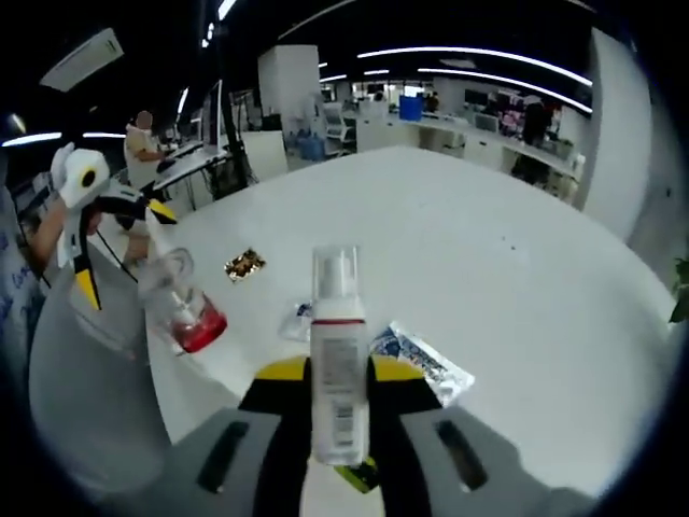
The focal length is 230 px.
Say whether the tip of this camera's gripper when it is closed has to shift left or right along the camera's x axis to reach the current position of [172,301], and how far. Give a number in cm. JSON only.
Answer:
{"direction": "left", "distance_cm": 10.6}

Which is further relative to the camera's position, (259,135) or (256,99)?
(256,99)

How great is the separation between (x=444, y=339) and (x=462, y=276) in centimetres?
11.8

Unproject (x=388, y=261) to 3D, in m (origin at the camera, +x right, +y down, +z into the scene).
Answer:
(0.070, 0.006, 0.344)

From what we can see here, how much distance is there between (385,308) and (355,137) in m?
3.37

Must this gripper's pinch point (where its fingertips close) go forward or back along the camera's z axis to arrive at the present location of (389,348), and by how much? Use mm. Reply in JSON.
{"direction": "forward", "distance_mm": 98}

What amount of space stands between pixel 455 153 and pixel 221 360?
13.252ft

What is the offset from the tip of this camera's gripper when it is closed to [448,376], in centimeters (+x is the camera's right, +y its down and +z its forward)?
(9.9, 6.8, 6.5)

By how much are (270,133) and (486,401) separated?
7.424 ft

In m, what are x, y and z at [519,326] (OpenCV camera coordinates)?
(0.233, 0.091, 0.220)

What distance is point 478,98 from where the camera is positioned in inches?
131.86

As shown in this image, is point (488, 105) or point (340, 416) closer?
point (340, 416)

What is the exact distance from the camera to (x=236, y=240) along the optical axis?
0.42 meters

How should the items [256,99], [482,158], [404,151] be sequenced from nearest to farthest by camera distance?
1. [404,151]
2. [482,158]
3. [256,99]

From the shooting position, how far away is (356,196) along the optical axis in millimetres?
534

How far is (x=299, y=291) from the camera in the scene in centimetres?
30.7

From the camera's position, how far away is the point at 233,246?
0.41 m

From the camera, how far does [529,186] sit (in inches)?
24.00

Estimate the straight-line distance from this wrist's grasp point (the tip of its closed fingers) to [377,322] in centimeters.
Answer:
13.6

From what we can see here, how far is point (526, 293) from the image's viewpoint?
0.26 metres

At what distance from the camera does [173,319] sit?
10.2 centimetres

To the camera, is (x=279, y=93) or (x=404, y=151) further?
(x=279, y=93)

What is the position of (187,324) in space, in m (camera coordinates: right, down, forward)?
(-0.091, 0.040, 0.107)

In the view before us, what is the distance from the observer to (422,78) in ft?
12.55

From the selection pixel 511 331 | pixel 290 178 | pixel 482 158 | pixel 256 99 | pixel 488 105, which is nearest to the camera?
pixel 511 331

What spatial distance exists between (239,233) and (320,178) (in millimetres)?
328

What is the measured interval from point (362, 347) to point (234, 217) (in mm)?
516
